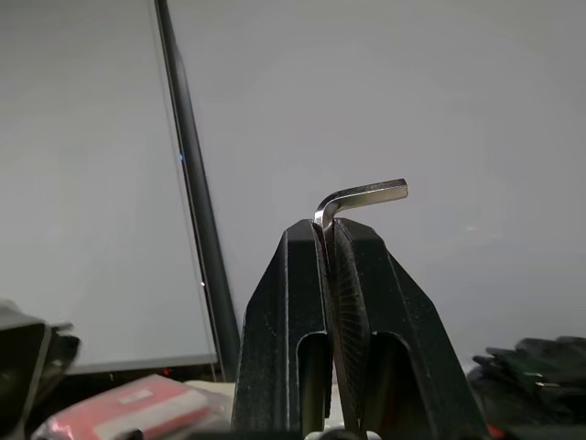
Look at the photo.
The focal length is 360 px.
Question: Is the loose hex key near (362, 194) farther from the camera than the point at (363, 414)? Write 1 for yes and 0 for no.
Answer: 1

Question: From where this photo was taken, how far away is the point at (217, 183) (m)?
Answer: About 0.852m.

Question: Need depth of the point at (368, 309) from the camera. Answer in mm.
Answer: About 63mm.

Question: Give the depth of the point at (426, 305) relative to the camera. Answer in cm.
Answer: About 6.4cm.

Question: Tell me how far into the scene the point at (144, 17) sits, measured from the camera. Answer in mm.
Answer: About 874mm.

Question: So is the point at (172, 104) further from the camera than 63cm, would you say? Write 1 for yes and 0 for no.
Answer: 1

